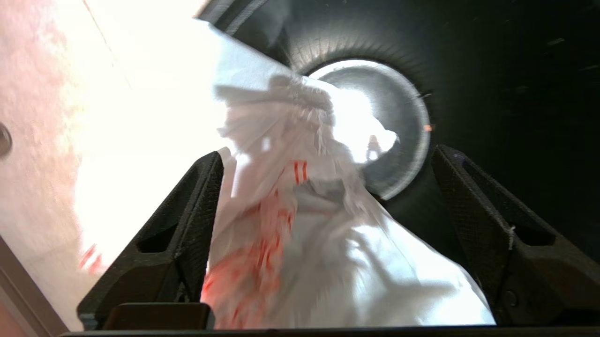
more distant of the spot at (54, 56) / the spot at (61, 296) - The spot at (61, 296).
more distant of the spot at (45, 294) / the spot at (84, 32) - The spot at (45, 294).
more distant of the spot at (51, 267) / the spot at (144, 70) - The spot at (51, 267).
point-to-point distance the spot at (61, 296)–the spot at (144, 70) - 16 inches.
